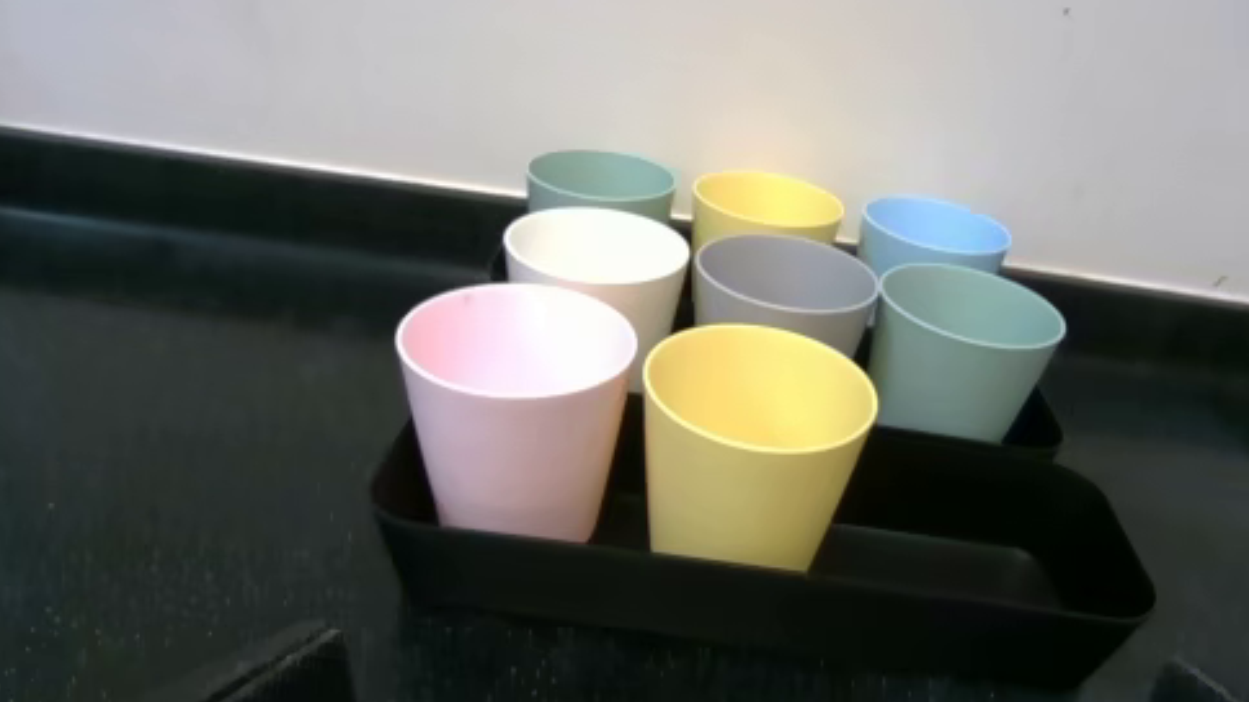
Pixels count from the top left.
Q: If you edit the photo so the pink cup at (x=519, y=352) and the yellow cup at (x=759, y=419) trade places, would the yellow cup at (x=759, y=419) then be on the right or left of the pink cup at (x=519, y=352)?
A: left
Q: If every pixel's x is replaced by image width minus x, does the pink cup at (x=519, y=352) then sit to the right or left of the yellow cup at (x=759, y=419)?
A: right
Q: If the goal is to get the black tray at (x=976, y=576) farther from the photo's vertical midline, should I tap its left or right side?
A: left
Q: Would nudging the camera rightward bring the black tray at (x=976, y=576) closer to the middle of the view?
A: yes
